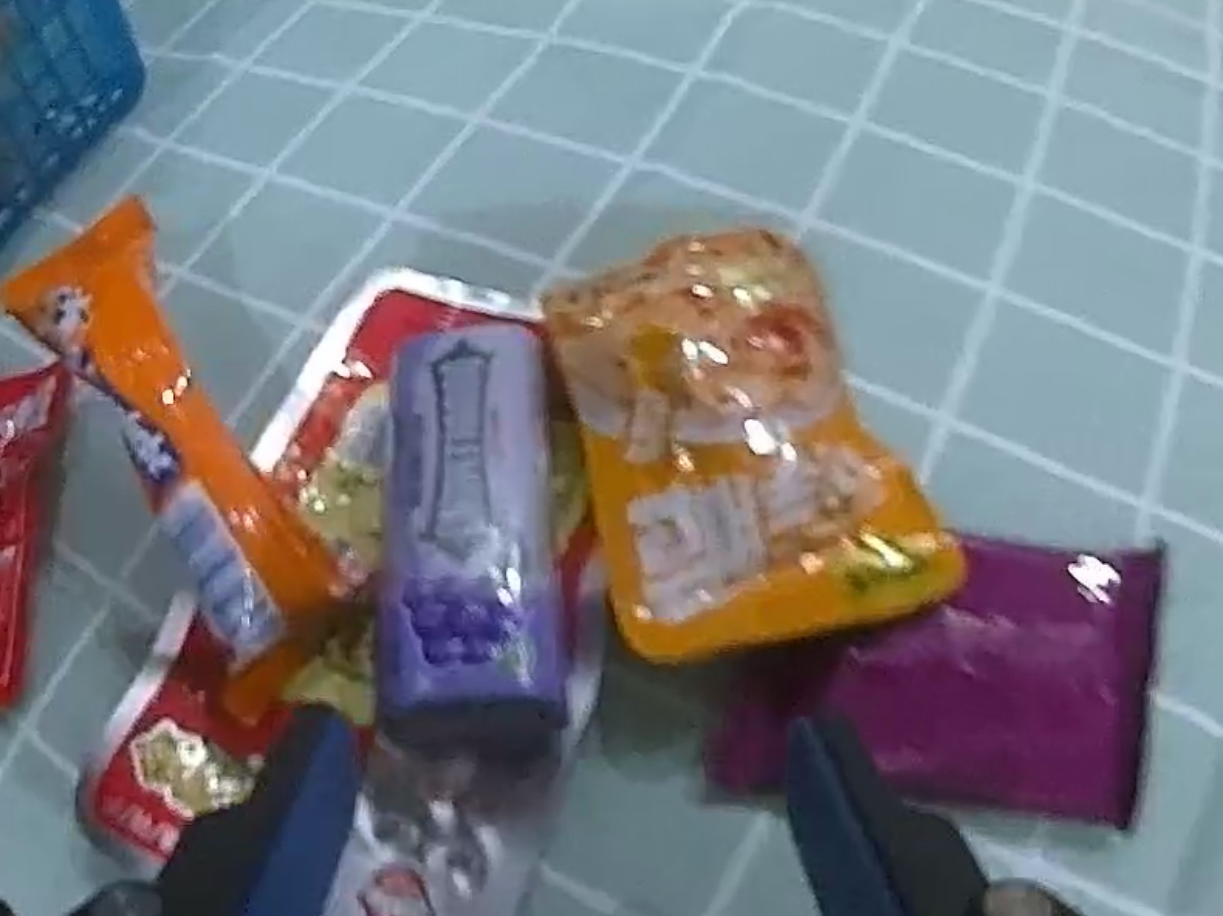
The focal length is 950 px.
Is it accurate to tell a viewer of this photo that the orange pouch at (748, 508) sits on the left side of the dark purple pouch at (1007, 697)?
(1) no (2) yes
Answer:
2
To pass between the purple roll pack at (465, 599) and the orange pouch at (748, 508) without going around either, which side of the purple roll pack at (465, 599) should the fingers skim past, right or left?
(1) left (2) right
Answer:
2
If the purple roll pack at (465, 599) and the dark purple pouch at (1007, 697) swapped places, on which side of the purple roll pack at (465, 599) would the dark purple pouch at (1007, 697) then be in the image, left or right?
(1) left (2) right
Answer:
1
